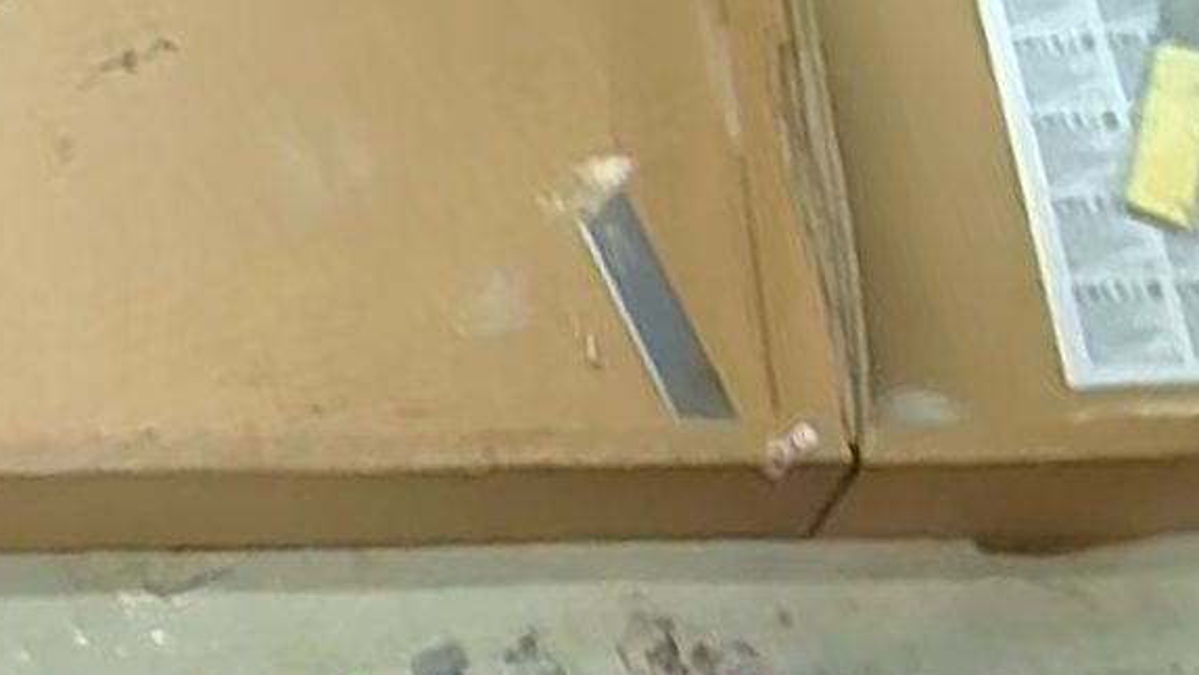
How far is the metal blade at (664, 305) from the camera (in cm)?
49.0
